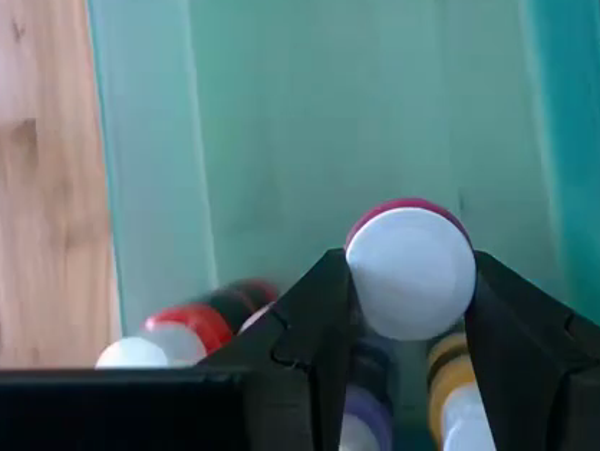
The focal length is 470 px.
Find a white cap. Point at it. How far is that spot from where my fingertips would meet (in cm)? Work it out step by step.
Where the fingertips would meet: pixel (403, 277), depth ≈ 11.0 cm
White cap: pixel (167, 348), depth ≈ 14.5 cm
Forward = object depth − fingertip depth = 14.5 − 11.0 = 3.5 cm
Right of the fingertips ≈ -7.1 cm
Down from the fingertips ≈ 2.9 cm
Straight-line distance = √(forward² + right² + down²) = √(3.5² + (-7.1)² + 2.9²) = 8.4 cm
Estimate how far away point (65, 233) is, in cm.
25.1
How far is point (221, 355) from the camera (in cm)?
6.3
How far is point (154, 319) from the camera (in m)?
0.162
